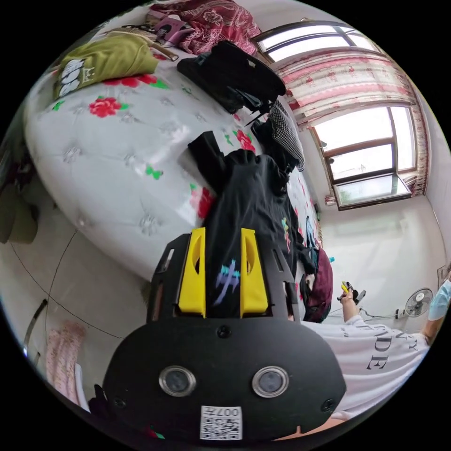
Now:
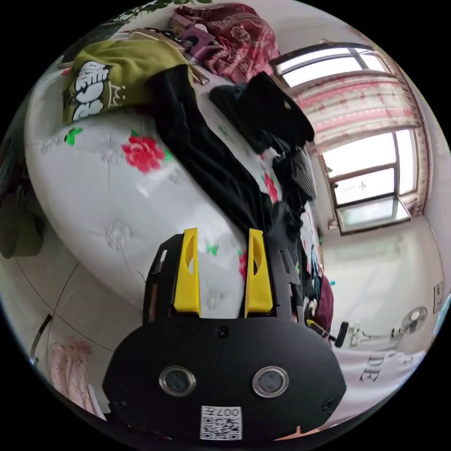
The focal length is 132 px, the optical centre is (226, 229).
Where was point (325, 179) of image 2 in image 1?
[319, 152]
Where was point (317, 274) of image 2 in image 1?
[314, 246]
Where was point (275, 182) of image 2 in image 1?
[252, 141]
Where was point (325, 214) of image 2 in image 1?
[321, 189]
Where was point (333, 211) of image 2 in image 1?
[330, 186]
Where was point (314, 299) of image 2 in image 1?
[311, 274]
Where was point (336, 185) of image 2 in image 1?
[332, 160]
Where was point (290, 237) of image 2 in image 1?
[272, 193]
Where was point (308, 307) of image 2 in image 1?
[304, 280]
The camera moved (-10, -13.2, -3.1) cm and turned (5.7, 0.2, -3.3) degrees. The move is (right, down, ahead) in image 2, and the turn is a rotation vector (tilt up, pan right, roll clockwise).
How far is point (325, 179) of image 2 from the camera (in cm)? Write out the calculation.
Same point in image 1: (319, 152)
Lens distortion: too large to triangulate
Estimated depth ≈ 158.3 cm
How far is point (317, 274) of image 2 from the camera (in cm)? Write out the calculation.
Same point in image 1: (314, 246)
Lens distortion: too large to triangulate
Estimated depth ≈ 109.1 cm
